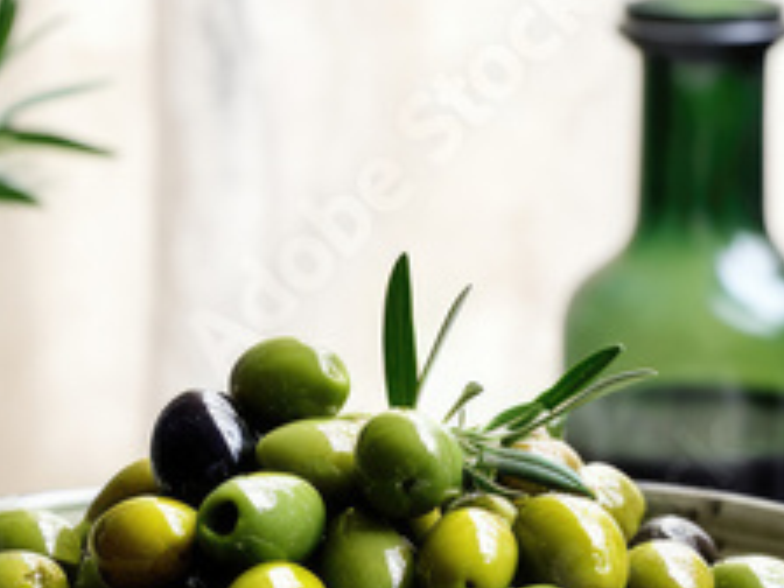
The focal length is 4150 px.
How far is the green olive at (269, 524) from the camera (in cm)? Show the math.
Edge pixels: (196, 524), (326, 524)
True size ≈ 2.6 cm
Apparent size = 326 − 196 = 130 px
Distance = focal length × true size / apparent size = 4150 × 2.6 / 130 = 83.0 cm
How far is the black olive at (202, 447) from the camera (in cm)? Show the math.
Edge pixels: (155, 478), (244, 420)
True size ≈ 2.2 cm
Apparent size = √((244 − 155)² + (478 − 420)²) = 106 px
Distance = focal length × true size / apparent size = 4150 × 2.2 / 106 = 86.1 cm
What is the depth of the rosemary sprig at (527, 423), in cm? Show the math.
Edge pixels: (393, 265), (648, 375)
True size ≈ 5.9 cm
Apparent size = √((648 − 393)² + (375 − 265)²) = 278 px
Distance = focal length × true size / apparent size = 4150 × 5.9 / 278 = 88.1 cm
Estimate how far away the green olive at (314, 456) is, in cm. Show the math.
Edge pixels: (256, 462), (355, 462)
True size ≈ 2.0 cm
Apparent size = 355 − 256 = 99 px
Distance = focal length × true size / apparent size = 4150 × 2.0 / 99 = 83.8 cm
